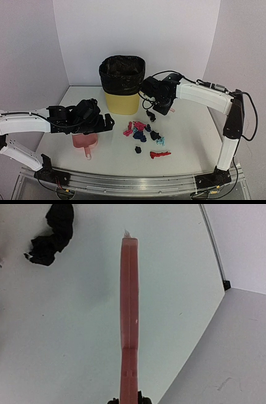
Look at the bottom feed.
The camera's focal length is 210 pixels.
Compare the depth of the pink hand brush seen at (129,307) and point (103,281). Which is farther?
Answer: point (103,281)
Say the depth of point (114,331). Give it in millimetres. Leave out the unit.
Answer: 331
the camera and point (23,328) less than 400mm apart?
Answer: yes
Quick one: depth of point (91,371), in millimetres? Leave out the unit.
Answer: 314
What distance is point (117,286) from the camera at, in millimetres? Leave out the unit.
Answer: 318
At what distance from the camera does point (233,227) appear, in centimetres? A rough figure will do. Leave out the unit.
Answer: 47
